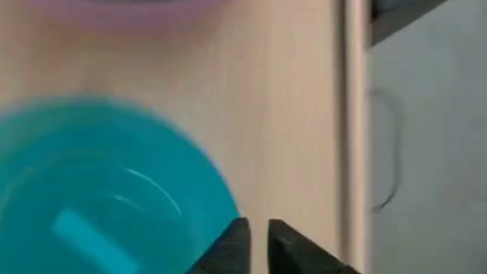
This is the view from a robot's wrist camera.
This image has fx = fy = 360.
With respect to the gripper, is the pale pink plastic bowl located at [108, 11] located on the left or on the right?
left
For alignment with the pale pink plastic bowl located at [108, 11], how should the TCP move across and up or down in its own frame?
left by 7.1cm, up by 6.9cm
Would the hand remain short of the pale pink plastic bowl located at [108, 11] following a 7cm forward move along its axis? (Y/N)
Y
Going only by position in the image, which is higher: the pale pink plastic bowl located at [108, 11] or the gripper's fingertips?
the pale pink plastic bowl located at [108, 11]
